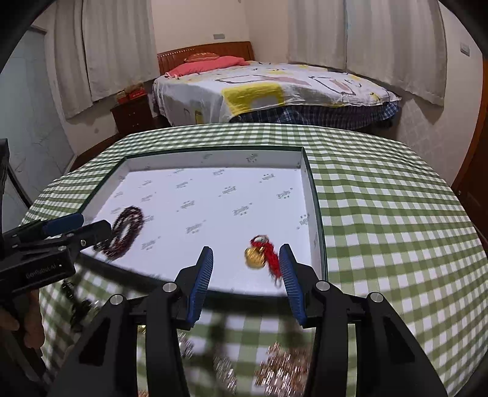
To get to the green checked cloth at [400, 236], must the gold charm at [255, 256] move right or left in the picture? Right.
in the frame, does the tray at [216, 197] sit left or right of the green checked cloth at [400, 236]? Left.
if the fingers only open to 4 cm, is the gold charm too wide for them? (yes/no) No.
